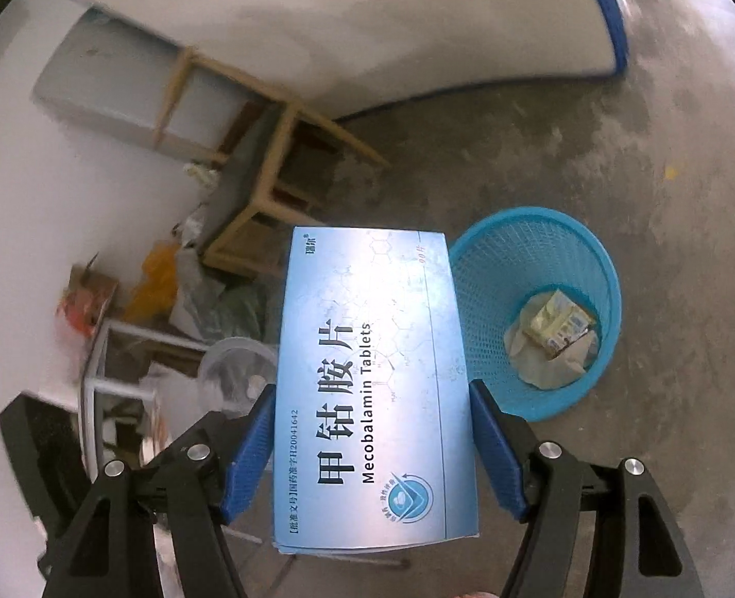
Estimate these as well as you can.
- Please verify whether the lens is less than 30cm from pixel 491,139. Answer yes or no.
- No
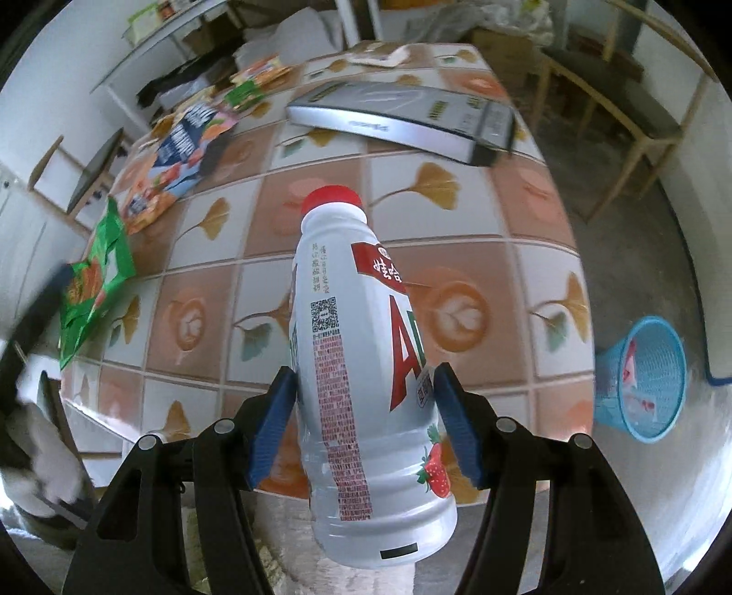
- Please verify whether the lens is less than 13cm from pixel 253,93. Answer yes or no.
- No
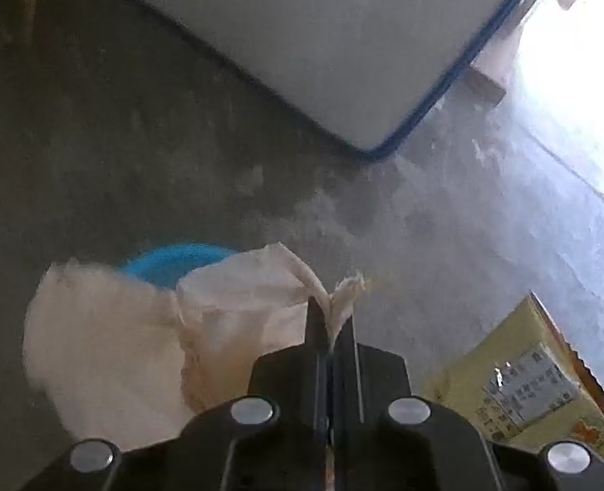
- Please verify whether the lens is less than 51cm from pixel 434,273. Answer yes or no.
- No
